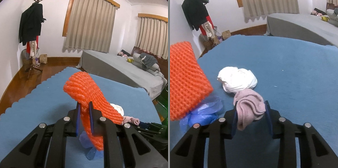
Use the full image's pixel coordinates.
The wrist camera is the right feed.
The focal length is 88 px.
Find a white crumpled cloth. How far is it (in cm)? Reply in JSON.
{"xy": [237, 79], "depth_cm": 15.6}
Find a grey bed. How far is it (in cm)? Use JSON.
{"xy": [315, 31], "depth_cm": 50.9}
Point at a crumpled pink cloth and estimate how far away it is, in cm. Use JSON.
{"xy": [249, 106], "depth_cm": 10.3}
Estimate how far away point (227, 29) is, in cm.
195.8
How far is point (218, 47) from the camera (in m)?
0.404
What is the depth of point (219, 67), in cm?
25.8
